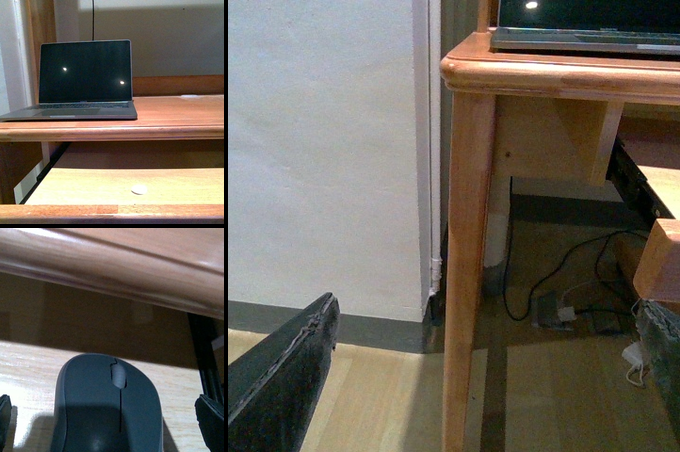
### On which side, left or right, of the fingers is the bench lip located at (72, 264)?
Left

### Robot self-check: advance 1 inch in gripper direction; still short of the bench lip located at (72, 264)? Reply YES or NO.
NO

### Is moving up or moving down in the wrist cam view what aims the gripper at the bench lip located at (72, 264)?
Up

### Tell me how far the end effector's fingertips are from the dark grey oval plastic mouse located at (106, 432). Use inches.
0.5 inches

